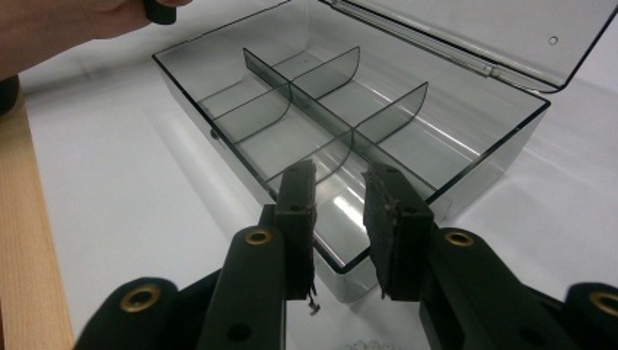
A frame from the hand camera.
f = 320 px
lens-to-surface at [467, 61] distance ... 161 millimetres
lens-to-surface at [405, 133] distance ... 193 millimetres
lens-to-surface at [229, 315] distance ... 51 millimetres
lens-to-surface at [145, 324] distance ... 52 millimetres
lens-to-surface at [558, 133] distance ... 185 millimetres
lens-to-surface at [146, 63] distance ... 283 millimetres
